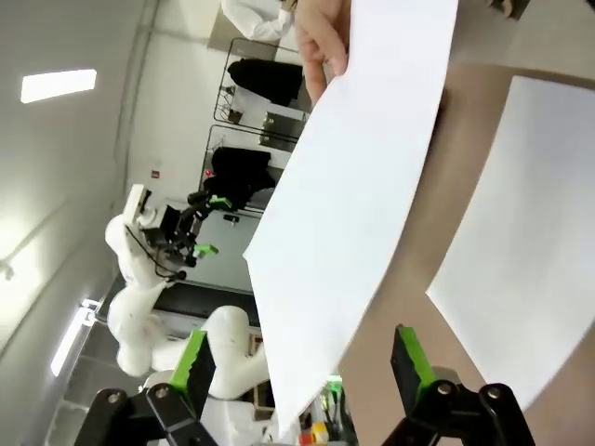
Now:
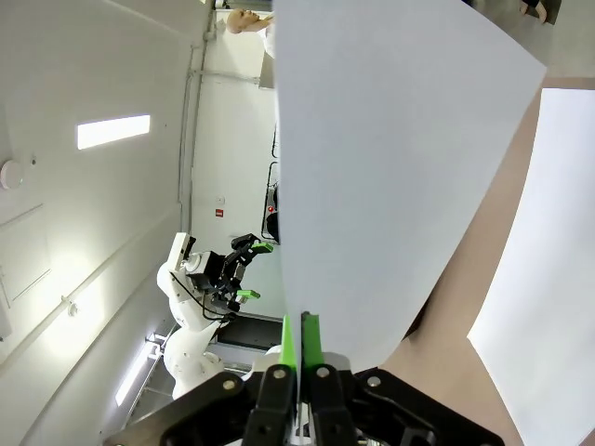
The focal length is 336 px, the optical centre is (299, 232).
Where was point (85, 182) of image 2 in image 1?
[26, 139]
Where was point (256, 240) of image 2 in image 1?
[213, 195]
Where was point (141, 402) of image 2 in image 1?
[78, 371]
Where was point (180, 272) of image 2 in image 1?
[135, 226]
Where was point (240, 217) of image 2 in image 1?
[176, 180]
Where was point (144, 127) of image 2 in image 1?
[89, 84]
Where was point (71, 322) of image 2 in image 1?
[7, 287]
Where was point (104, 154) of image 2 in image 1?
[46, 110]
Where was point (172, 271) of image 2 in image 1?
[128, 225]
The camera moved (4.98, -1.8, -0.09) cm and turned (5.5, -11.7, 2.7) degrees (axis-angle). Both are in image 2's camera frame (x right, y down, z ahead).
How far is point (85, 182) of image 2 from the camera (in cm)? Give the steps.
In image 1: (26, 139)
Lens distortion: too large to triangulate
Depth ~ 229.1 cm
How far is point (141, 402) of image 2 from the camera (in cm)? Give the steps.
In image 1: (78, 371)
Lens distortion: too large to triangulate
Depth ~ 326.2 cm
